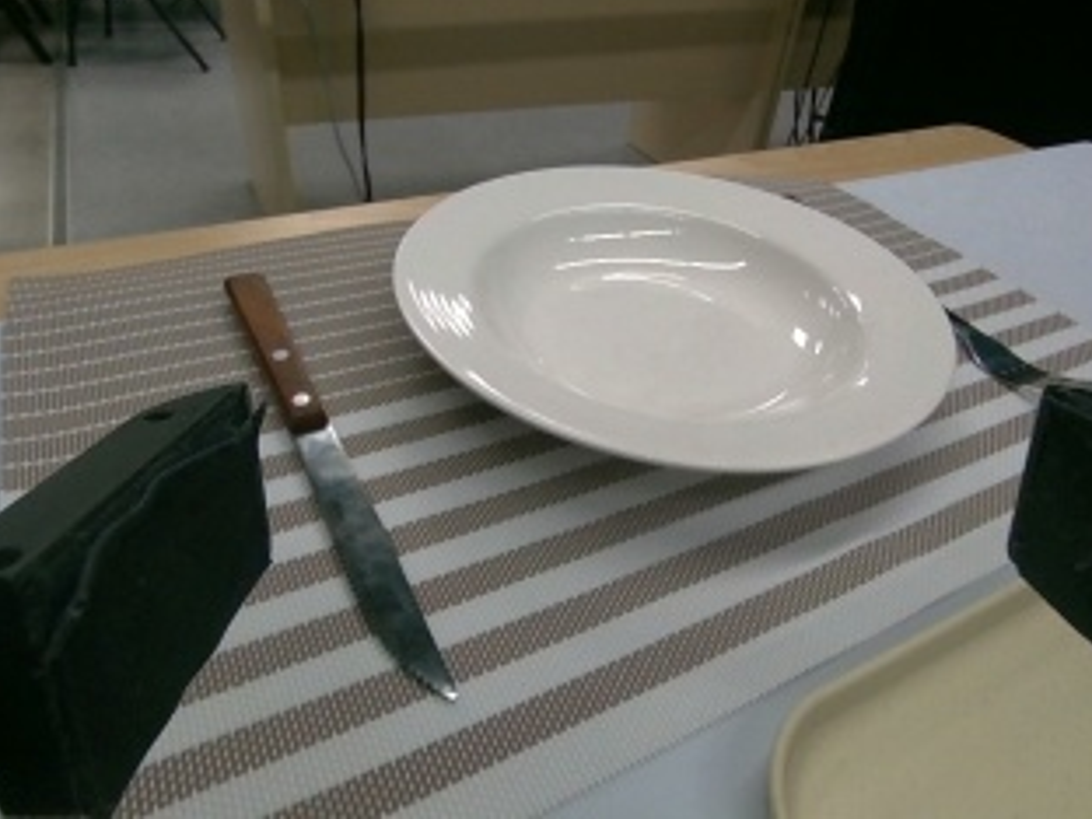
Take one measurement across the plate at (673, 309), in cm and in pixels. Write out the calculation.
Actual size ≈ 20.2 cm
Edges: (398, 261), (949, 377)
Size in pixels = √((949 - 398)² + (377 - 261)²) = 563 px
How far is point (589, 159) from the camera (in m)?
2.389
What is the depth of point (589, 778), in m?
0.178
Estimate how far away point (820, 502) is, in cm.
25.7
